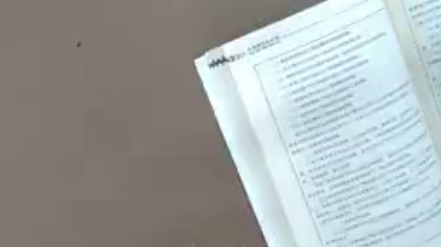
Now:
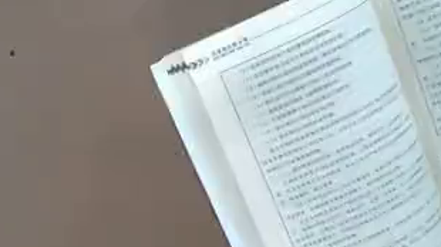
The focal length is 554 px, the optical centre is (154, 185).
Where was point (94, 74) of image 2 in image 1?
[146, 65]
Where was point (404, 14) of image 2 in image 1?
[415, 22]
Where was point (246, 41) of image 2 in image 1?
[277, 39]
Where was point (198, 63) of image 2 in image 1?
[236, 57]
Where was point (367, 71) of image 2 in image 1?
[382, 68]
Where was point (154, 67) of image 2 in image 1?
[197, 61]
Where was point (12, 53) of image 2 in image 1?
[77, 44]
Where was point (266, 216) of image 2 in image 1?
[290, 193]
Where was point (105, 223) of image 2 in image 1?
[149, 195]
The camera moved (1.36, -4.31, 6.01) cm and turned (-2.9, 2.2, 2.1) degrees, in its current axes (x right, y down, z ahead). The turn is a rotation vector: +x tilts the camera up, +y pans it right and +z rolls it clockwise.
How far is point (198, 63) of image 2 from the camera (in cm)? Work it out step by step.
In image 1: (236, 57)
Lens distortion: small
With the camera's turn undone = (236, 57) rotated by (2.9, -2.2, -2.1) degrees = (210, 25)
Shift in y = 25 - 63 = -38 px
Pixels from centre = 25 - 185 = -160 px
Depth = (focal length * move down - pixels from centre * move ahead) / shift = (554 * (-4.31) - (-160) * 6.01) / (-38) = (-2387.74 - (-961.6)) / (-38) = -1426.14 / (-38) = 37.5 cm
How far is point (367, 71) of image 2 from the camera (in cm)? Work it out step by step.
In image 1: (382, 68)
Lens distortion: small
With the camera's turn undone = (382, 68) rotated by (2.9, -2.2, -2.1) degrees = (355, 32)
Shift in y = 32 - 71 = -39 px
Pixels from centre = 32 - 185 = -153 px
Depth = (focal length * move down - pixels from centre * move ahead) / shift = (554 * (-4.31) - (-153) * 6.01) / (-39) = (-2387.74 - (-919.53)) / (-39) = -1468.21 / (-39) = 37.6 cm
